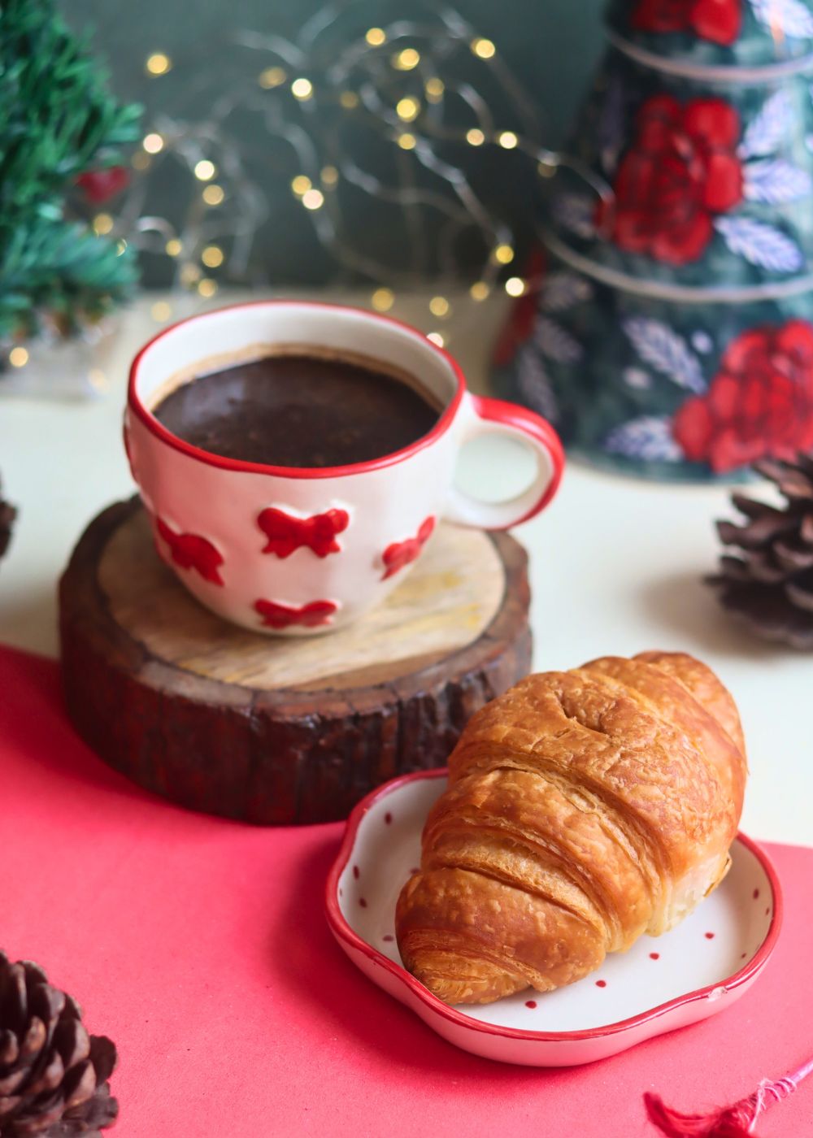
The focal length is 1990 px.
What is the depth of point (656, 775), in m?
0.498
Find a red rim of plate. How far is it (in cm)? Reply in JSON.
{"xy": [519, 1033], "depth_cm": 48.7}
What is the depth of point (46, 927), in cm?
53.1
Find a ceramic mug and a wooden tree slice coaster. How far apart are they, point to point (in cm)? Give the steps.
Ceramic mug: at (312, 512), depth ~ 53.8 cm
Wooden tree slice coaster: at (284, 688), depth ~ 56.1 cm
Offset across the image ~ 4.9 cm
Depth offset = 56.1 - 53.8 = 2.3 cm
Total distance = sqrt(offset across the image**2 + depth offset**2) = sqrt(4.9**2 + 2.3**2) = 5.4 cm
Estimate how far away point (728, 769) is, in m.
0.519
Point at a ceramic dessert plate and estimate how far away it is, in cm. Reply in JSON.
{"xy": [580, 1006], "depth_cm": 50.8}
